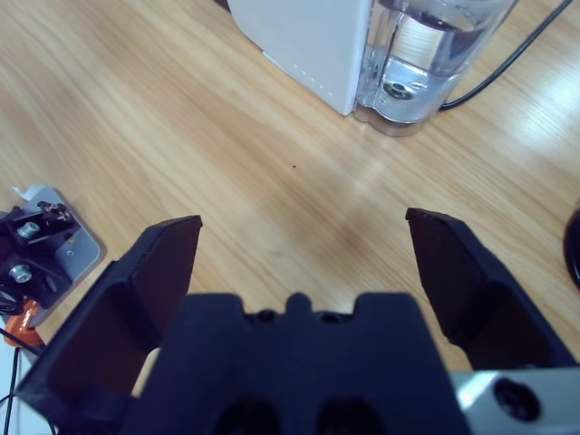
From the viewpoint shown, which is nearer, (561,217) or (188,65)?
(561,217)

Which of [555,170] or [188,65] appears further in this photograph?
[188,65]

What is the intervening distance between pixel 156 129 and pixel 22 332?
0.801 ft

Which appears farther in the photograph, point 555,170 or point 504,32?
point 504,32

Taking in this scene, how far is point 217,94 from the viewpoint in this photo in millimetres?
301

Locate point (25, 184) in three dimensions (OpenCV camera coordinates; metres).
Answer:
(-0.312, -0.053, 0.301)

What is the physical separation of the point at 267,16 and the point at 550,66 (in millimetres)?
298

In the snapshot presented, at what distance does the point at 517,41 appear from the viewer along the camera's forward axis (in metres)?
0.28

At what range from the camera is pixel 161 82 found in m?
0.31

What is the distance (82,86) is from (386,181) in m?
0.37

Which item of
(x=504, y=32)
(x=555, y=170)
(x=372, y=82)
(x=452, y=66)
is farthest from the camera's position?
(x=504, y=32)

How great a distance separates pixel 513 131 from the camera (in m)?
0.27

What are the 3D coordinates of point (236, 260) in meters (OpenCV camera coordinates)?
(-0.060, 0.030, 0.264)

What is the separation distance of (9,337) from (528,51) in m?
0.58

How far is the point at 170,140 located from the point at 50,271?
17.4 centimetres

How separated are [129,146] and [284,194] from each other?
0.18m

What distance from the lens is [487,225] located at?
25.1cm

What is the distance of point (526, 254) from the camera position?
243 mm

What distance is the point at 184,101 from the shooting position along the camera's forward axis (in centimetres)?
30.3

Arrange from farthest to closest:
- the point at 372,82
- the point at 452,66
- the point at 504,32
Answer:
the point at 504,32 → the point at 372,82 → the point at 452,66

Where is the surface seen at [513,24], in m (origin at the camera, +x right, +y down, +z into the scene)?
(0.239, -0.229, 0.286)

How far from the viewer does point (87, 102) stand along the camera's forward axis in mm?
314

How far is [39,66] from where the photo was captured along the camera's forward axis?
1.092ft
